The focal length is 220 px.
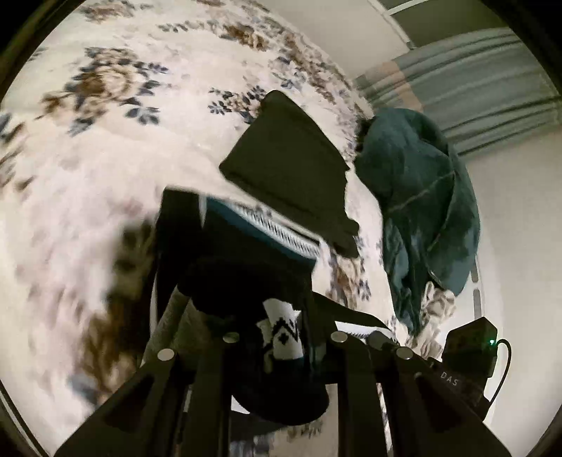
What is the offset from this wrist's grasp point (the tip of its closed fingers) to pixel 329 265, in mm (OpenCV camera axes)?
(89, 14, 263)

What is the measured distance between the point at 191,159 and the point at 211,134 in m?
0.060

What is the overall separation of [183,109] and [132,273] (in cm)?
23.4

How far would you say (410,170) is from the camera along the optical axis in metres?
0.550

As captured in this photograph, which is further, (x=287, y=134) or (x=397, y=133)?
(x=397, y=133)

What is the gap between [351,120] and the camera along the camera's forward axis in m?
0.673

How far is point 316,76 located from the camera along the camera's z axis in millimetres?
596

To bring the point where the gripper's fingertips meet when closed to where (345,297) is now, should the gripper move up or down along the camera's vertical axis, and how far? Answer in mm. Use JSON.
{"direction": "down", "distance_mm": 82}

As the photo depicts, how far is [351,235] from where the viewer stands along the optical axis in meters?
0.433

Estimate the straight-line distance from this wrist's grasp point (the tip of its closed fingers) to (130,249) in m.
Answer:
0.161

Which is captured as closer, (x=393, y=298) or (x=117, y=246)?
(x=117, y=246)

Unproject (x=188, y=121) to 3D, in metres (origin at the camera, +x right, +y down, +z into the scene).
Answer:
(-0.132, -0.167, 0.253)

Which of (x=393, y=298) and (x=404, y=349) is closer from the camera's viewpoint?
(x=404, y=349)

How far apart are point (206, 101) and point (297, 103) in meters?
0.262

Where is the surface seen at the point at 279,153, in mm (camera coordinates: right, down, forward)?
(-4, -143, 339)

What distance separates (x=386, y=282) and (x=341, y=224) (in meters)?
0.295

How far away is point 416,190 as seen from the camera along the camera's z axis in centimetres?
57.5

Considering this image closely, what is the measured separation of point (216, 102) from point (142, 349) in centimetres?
36.3

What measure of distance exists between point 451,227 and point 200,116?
852 mm

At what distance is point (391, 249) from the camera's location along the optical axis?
1.937 feet

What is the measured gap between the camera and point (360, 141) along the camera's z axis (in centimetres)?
66.8

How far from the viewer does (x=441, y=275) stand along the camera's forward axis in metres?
0.651

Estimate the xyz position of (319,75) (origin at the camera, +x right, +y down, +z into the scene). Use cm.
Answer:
(13.7, -60.0, 61.6)

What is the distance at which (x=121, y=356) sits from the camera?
0.464 feet

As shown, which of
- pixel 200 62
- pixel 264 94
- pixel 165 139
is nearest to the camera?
pixel 165 139

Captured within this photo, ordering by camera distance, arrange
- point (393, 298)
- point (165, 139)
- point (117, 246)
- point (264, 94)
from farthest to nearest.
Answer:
point (393, 298) → point (264, 94) → point (165, 139) → point (117, 246)

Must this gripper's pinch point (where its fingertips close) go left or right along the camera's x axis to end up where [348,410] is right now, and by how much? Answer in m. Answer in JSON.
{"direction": "right", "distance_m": 0.018}
